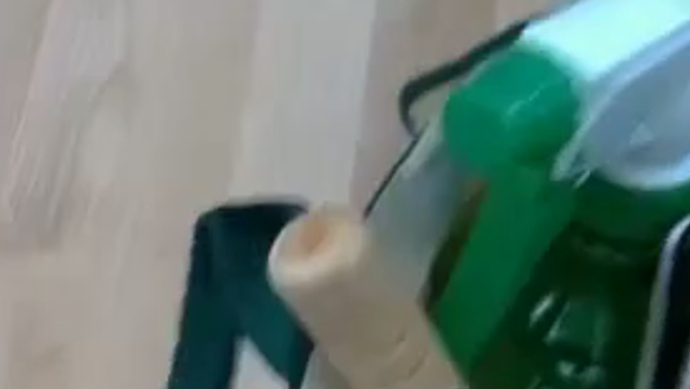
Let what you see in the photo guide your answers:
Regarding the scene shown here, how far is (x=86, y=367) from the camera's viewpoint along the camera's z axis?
287 mm

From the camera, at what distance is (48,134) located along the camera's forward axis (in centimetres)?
32.8

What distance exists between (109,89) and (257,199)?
8.2cm

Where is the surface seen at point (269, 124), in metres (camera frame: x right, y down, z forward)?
(-0.029, -0.026, 0.315)

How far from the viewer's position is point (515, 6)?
0.321 meters

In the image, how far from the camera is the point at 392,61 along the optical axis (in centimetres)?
31.9

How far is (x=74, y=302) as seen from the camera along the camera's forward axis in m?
0.298

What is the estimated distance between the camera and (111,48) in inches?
13.38

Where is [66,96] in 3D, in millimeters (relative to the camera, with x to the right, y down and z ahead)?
(-112, -39, 334)

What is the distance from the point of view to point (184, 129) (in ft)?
1.048

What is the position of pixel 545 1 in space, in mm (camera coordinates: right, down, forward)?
(77, -73, 319)

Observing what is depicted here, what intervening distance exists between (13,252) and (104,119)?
6.2 centimetres

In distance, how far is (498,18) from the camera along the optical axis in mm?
319

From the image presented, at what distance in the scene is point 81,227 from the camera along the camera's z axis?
12.18 inches

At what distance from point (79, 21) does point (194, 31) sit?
0.168 ft
